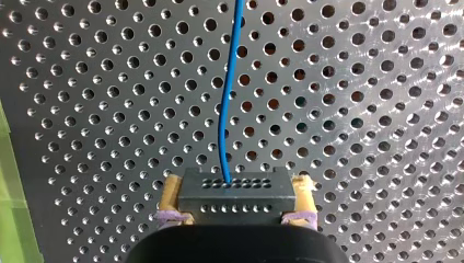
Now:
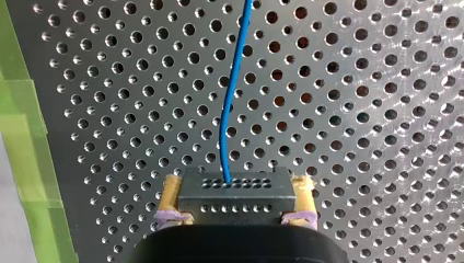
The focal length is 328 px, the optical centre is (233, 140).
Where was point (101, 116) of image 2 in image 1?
[64, 116]
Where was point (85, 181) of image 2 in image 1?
[50, 181]
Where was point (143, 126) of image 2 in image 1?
[110, 127]
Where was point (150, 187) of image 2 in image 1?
[116, 189]
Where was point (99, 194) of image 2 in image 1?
[64, 195]
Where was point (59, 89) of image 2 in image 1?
[22, 87]
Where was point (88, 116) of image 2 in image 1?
[51, 116]
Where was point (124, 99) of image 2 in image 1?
[88, 99]
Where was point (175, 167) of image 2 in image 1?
[141, 169]
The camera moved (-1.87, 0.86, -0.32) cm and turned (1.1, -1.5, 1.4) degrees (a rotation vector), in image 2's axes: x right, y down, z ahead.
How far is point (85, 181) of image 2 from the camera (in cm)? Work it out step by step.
Match in image 1: (50, 181)
Lens distortion: small
Corrected for the turn = (50, 181) rotated by (-1.1, 1.5, -1.4) degrees = (62, 191)
Parallax in x = 62 - 85 = -23 px
Pixels from centre = 62 - 233 = -171 px
Depth = (focal length * move right - pixels from centre * move ahead) / parallax = (328 * (-1.87) - (-171) * (-0.32)) / (-23) = (-613.36 - 54.72) / (-23) = -668.08 / (-23) = 29.0 cm
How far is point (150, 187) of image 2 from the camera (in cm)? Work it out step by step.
Match in image 1: (116, 189)
Lens distortion: small
Corrected for the turn = (116, 189) rotated by (-1.1, 1.5, -1.4) degrees = (127, 198)
Parallax in x = 127 - 150 = -23 px
Pixels from centre = 127 - 233 = -106 px
Depth = (focal length * move right - pixels from centre * move ahead) / parallax = (328 * (-1.87) - (-106) * (-0.32)) / (-23) = (-613.36 - 33.92) / (-23) = -647.28 / (-23) = 28.1 cm
